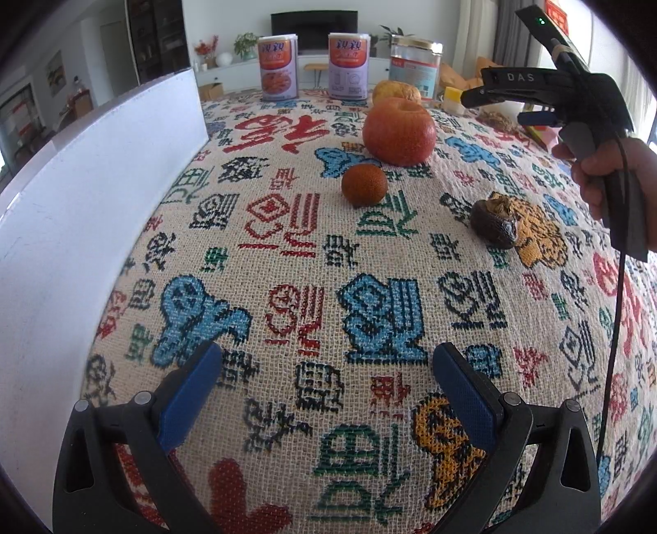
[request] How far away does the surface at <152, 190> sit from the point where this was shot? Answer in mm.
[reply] 173 mm
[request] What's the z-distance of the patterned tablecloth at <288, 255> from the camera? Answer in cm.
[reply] 15.0 cm
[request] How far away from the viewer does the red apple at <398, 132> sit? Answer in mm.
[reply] 180 mm
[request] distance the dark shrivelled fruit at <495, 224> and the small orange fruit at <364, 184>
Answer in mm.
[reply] 93 mm
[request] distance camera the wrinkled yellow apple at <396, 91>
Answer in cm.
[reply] 26.5 cm
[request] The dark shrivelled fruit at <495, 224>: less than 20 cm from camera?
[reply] Yes
